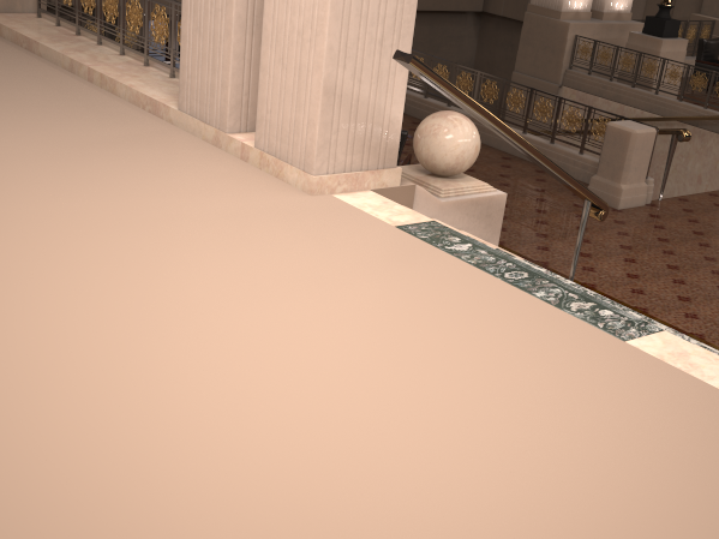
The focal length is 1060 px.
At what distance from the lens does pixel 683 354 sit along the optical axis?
513 cm

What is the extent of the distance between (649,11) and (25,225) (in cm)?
1829

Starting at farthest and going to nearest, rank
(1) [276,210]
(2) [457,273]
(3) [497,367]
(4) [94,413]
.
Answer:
1. (1) [276,210]
2. (2) [457,273]
3. (3) [497,367]
4. (4) [94,413]

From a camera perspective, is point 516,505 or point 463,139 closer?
point 516,505

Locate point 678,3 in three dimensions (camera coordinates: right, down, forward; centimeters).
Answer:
(622, -516, 2110)

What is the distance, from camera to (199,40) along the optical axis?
7710 mm

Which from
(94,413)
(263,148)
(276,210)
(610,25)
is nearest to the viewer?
(94,413)

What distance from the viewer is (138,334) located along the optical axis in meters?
4.67

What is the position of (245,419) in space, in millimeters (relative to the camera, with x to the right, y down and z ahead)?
(-441, 579, 4056)

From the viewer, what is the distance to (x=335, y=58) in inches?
262

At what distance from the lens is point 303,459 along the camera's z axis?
12.6ft

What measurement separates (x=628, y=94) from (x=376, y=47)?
10422 mm

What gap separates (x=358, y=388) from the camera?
4.41 meters

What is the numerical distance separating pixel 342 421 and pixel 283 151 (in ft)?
10.8

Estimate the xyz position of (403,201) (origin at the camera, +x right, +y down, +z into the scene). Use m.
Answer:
(0.31, -0.47, 7.39)

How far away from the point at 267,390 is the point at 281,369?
0.70ft

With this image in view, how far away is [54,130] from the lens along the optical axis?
7.64 m

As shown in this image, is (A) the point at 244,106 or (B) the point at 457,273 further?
(A) the point at 244,106

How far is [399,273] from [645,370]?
1473 millimetres

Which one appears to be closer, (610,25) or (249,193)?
(249,193)

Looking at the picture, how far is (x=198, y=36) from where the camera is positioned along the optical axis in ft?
25.3

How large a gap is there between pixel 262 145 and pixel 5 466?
158 inches

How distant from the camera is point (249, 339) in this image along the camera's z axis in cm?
474
